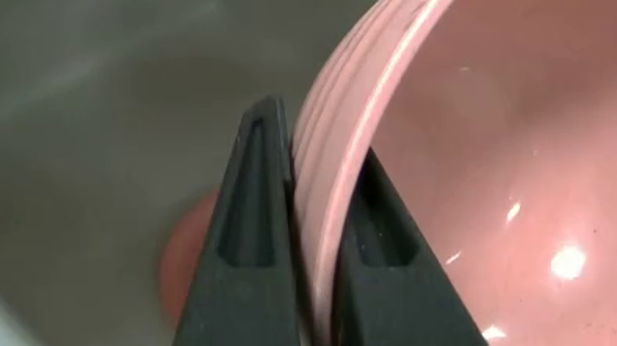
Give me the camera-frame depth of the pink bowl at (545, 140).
16.7 centimetres.
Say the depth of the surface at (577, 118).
16.2 centimetres.
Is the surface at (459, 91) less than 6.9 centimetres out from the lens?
No.
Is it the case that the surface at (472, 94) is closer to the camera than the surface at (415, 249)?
No.
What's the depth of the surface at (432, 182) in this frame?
16.2 centimetres.
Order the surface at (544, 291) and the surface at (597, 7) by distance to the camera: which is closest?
The surface at (597, 7).
